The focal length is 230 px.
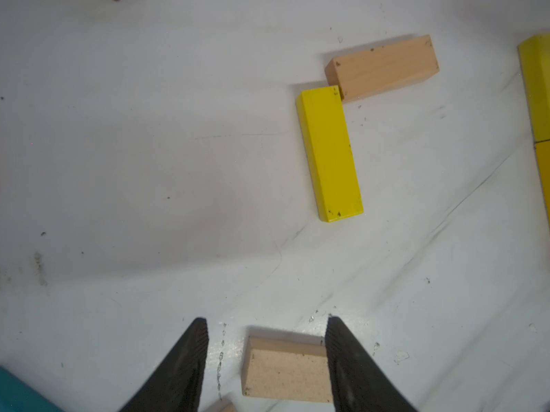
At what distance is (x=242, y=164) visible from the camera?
0.540 feet

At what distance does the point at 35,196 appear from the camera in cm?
13.8

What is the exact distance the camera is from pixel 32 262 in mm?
138

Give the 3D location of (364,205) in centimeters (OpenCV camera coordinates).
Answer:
(7.0, -0.1, 18.5)

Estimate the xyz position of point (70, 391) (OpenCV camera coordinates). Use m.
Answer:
(-0.127, 0.108, 0.142)

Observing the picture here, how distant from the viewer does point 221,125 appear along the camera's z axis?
16.2 cm

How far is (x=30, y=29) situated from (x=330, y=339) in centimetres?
23.8

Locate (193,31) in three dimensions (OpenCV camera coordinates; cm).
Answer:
(-5.8, -11.6, 15.8)

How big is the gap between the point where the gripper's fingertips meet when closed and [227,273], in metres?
0.07

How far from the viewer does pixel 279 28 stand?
0.17 metres

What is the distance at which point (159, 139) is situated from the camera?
154 mm

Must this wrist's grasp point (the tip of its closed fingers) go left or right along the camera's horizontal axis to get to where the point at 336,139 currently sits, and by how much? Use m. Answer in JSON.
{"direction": "right", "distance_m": 0.046}

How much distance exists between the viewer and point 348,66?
0.17m

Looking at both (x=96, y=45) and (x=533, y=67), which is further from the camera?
(x=533, y=67)

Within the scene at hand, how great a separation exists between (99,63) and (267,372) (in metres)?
0.22

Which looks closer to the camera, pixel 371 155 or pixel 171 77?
pixel 171 77

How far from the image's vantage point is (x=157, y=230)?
0.15 meters

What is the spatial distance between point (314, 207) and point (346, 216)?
0.02 metres

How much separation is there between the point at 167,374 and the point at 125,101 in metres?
0.15

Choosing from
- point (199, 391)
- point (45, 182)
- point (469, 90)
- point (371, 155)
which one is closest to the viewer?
point (199, 391)

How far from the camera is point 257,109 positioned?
6.58 inches

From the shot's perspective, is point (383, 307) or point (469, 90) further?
point (469, 90)

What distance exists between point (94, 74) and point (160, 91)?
42 millimetres

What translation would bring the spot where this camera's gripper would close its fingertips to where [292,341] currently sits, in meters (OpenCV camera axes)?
(0.015, 0.044, 0.075)

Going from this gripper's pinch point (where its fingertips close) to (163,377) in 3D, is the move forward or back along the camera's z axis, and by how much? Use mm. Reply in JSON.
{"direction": "back", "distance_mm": 32}

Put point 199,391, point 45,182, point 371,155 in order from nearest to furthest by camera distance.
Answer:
point 199,391
point 45,182
point 371,155

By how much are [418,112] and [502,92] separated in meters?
0.09
